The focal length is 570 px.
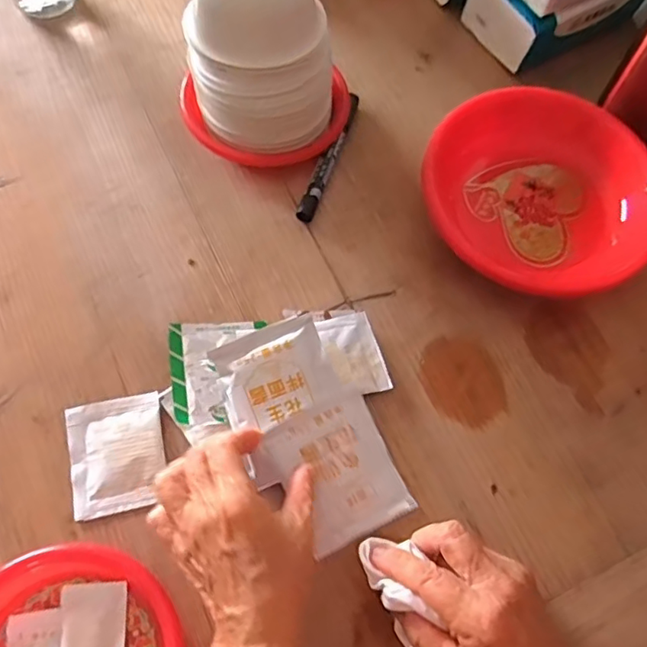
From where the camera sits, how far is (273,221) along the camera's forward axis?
0.485m

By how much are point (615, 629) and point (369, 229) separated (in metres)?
0.342

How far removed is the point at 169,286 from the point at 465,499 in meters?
0.276

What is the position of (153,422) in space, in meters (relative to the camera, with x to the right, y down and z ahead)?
(-0.122, 0.071, 0.410)

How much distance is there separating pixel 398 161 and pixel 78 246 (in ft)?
0.921

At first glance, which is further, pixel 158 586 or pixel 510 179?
pixel 510 179

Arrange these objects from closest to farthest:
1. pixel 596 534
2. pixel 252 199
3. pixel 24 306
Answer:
pixel 596 534
pixel 24 306
pixel 252 199

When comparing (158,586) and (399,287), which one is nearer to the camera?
(158,586)

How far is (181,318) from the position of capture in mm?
448

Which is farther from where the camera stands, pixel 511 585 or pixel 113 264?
pixel 113 264

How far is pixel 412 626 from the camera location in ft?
1.119

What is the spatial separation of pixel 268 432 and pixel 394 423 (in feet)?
0.312

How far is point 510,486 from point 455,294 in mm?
154

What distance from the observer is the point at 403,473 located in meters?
0.407

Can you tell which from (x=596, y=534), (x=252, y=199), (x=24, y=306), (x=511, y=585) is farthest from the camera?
(x=252, y=199)

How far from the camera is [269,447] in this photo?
1.261 feet

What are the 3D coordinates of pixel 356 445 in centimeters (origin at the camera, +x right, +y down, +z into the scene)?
(2.3, 8.5, 39.7)

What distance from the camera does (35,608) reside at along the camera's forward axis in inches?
14.24

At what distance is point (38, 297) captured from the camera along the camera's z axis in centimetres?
44.7

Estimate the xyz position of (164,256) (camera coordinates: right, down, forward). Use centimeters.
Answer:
(-12.8, -5.4, 46.8)

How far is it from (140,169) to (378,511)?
13.60 inches

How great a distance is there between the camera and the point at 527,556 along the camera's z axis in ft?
1.278

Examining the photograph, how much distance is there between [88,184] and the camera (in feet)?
1.619
